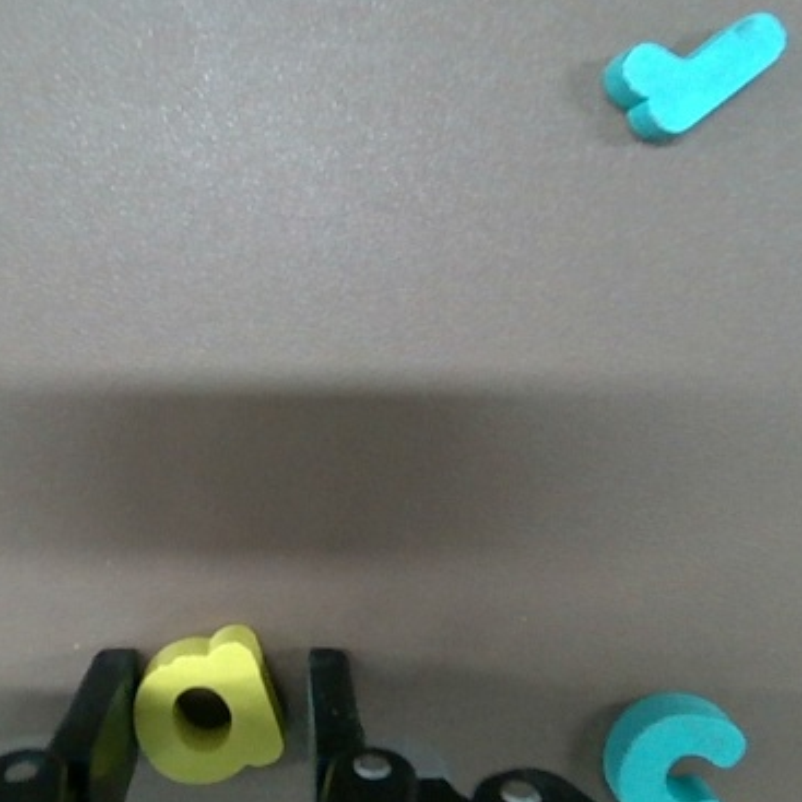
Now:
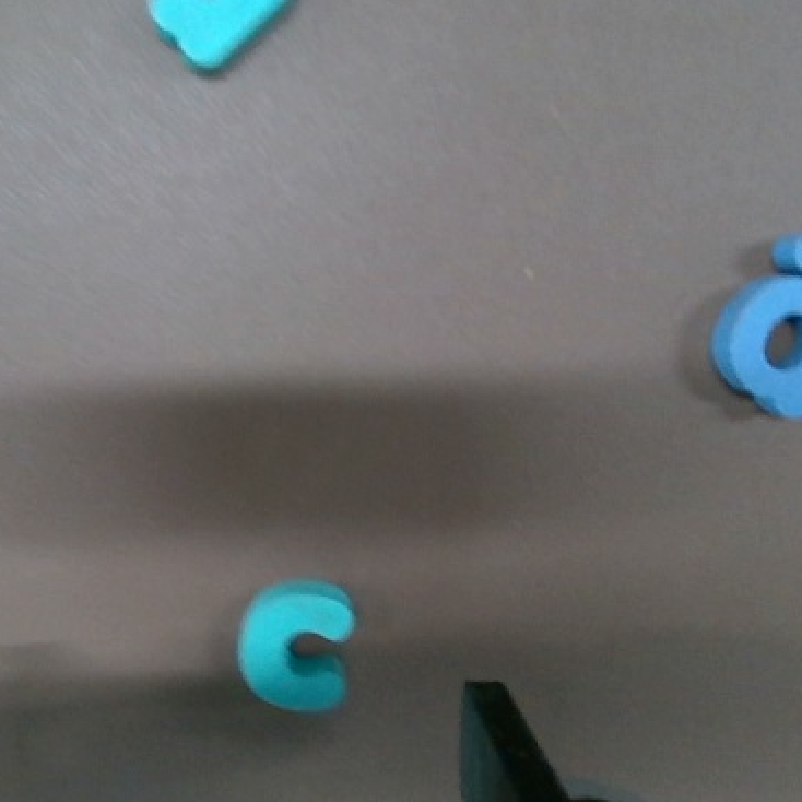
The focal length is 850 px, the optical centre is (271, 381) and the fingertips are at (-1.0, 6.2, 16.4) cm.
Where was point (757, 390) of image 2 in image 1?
out of view
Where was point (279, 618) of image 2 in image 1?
[666, 739]
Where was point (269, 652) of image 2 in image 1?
[649, 774]
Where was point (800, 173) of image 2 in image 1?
out of view
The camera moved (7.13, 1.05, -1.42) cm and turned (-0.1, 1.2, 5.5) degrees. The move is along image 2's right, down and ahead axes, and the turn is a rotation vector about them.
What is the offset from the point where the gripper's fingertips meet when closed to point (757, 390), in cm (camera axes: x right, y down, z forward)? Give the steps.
Same point in image 1: out of view, so can't triangulate
Depth ≈ 16.1 cm
Right of the camera = (x − centre x) × depth / focal length = (757 − 271) × 16.1 / 850 = 9.2 cm
Down from the camera = (y − centre y) × depth / focal length = (390 − 381) × 16.1 / 850 = 0.2 cm
From the fingertips = (right, down, depth) − fingertips = (9.2, 0.2, 16.1) − (-1.0, 6.2, 16.4) = (10.2, -6.0, -0.3) cm
Between the fingers? no
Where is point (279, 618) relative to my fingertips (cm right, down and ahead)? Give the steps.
Same point in image 1: (666, 739)
Lens distortion: small
With the camera's turn undone = (666, 739) rotated by (0.1, -1.2, -5.5) degrees = (676, 696)
Disparity in x = 676 − 279 = 397 px
Pixels from centre = 676 − 271 = 405 px
Depth = (focal length × move right − pixels from centre × move ahead) / disparity = (850 × 7.13 − 405 × (-1.42)) / 397 = (6060.5 − (-575.1)) / 397 = 6635.6 / 397 = 16.7 cm
Right of the camera = (x − centre x) × depth / focal length = (279 − 271) × 16.7 / 850 = 0.2 cm
Down from the camera = (y − centre y) × depth / focal length = (618 − 381) × 16.7 / 850 = 4.7 cm
From the fingertips = (right, down, depth) − fingertips = (0.2, 4.7, 16.7) − (-1.0, 6.2, 16.4) = (1.2, -1.5, 0.3) cm
Between the fingers? maybe
